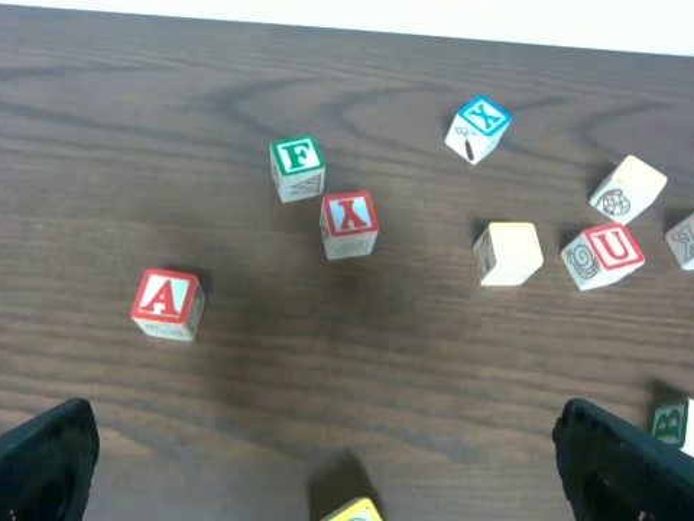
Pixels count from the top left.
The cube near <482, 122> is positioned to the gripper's right.
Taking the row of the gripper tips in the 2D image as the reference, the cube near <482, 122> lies above it.
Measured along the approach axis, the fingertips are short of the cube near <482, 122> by 0.273 m.
